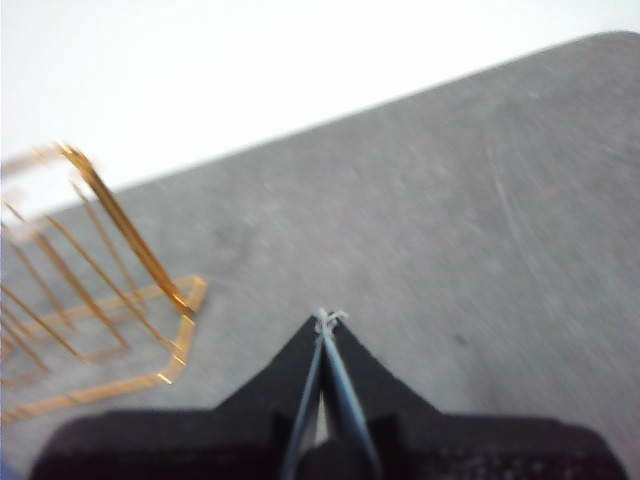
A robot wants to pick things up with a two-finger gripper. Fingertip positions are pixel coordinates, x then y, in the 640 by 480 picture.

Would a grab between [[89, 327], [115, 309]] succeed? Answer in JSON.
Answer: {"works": true}

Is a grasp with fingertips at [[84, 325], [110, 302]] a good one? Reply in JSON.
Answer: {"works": true}

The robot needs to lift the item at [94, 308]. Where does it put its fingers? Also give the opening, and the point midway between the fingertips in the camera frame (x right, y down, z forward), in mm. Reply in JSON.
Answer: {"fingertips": [[90, 327], [115, 310]], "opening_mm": 27, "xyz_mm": [-220, 79, 444]}

